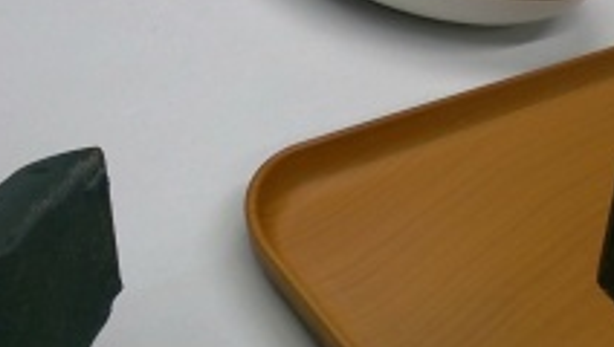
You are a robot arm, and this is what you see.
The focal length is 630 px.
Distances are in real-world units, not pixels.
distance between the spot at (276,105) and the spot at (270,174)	2.2 inches
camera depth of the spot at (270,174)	7.4 inches
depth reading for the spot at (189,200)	7.6 inches
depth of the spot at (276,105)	9.4 inches
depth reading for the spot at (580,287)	7.2 inches
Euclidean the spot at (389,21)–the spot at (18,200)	9.8 inches
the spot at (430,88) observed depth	10.4 inches
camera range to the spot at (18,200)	3.2 inches
